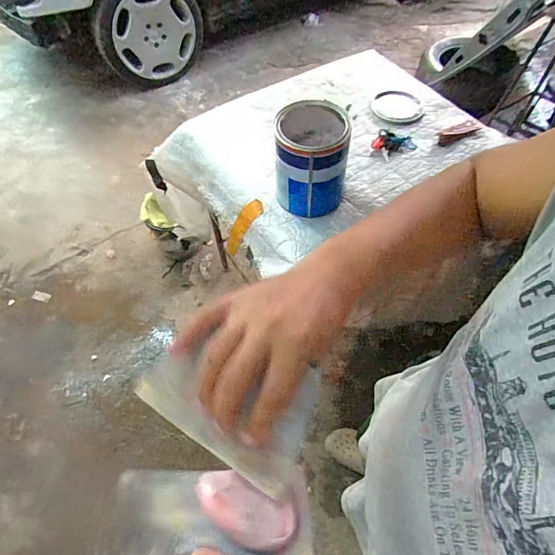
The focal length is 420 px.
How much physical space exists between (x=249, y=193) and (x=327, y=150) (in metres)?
0.288

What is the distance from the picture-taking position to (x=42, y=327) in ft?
5.608

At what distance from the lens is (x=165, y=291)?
5.813ft

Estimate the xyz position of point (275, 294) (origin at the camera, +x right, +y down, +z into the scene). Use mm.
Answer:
(-2, 14, 330)

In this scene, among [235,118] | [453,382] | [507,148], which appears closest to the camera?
[453,382]

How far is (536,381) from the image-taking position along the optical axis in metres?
0.272

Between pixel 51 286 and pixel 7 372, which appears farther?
pixel 51 286

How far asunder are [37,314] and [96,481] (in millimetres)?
733

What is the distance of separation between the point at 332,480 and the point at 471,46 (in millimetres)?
2093

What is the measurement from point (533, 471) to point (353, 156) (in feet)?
3.167

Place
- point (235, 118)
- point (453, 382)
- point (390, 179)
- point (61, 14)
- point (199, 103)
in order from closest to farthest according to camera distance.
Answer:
point (453, 382)
point (390, 179)
point (235, 118)
point (61, 14)
point (199, 103)

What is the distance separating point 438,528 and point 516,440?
10.1 centimetres

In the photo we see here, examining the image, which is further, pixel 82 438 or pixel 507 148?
pixel 82 438

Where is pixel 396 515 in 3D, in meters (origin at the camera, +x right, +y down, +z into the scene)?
(0.111, 0.222, 0.387)

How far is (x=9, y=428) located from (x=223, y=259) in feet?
3.358

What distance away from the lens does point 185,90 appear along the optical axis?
2660 millimetres

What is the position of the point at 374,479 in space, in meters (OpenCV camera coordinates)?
(0.103, 0.214, 0.441)

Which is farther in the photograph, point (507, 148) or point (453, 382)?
point (507, 148)

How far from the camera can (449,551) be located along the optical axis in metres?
0.315

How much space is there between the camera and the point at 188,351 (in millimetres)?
333

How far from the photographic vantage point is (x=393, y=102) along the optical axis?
1.274 m

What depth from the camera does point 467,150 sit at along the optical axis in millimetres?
1146

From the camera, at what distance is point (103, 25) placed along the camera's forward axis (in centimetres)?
240.8
